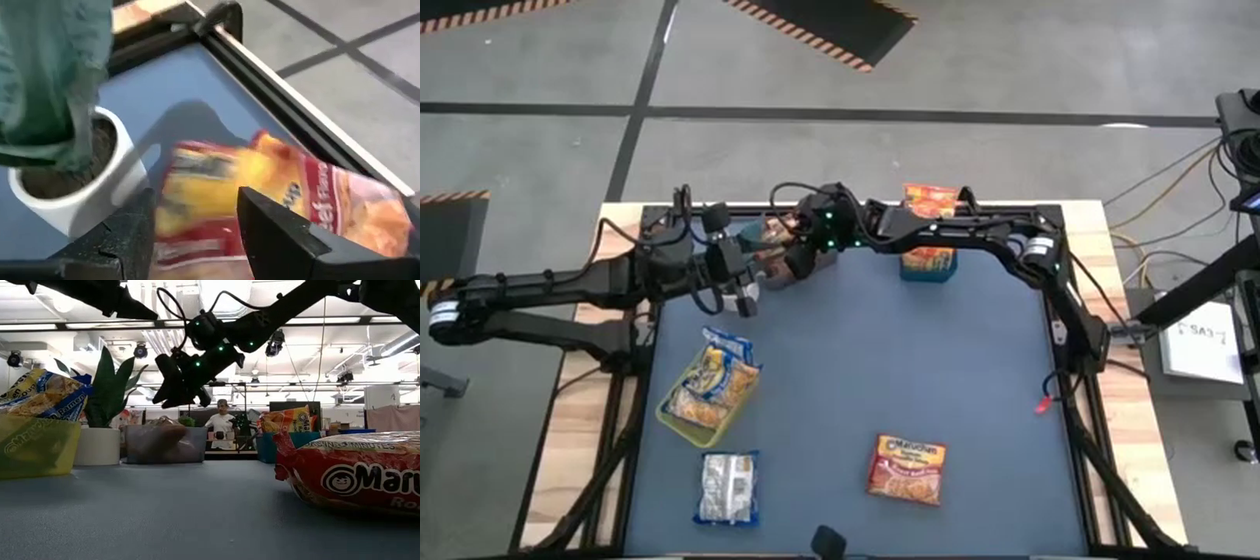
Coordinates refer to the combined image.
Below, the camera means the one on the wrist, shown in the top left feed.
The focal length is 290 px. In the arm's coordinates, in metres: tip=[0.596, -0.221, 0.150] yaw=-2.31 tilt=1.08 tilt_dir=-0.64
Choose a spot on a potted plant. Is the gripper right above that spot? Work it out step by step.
Potted plant: at (75, 185)
Going straight down, the gripper lands at: (214, 254)
Error right in the picture ≈ -0.094 m
Error up in the picture ≈ 0.060 m
Picture right, in the arm's axes = (cos(yaw), sin(yaw)) = (cos(-2.31), sin(-2.31)) = (-0.674, -0.739)
Picture up, in the arm's axes = (-sin(yaw), cos(yaw)) = (0.739, -0.674)
Move = error right × picture right + error up × picture up = -0.094 × (-0.674, -0.739) + 0.060 × (0.739, -0.674) = (0.108, 0.029) m
Goal = tip + move = (0.596, -0.221) + (0.108, 0.029) = (0.704, -0.192) m
Distance to move = √(0.108² + 0.029²) = 0.112 m
Lined up (within 0.02 m)? 0.112 ≥ 0.02, so no
